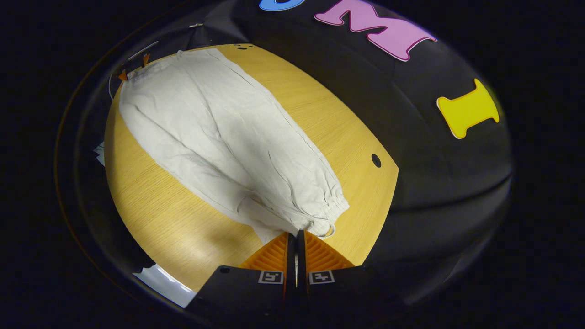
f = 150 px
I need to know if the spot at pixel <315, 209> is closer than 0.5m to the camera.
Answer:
Yes
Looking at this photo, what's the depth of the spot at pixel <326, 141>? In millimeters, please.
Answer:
Approx. 381mm
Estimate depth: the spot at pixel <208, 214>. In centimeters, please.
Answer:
Approx. 17.8cm
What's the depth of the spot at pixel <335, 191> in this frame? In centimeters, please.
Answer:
Approx. 28.6cm
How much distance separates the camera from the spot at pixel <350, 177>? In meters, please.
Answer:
Approx. 0.363m
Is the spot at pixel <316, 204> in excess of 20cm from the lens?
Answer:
Yes
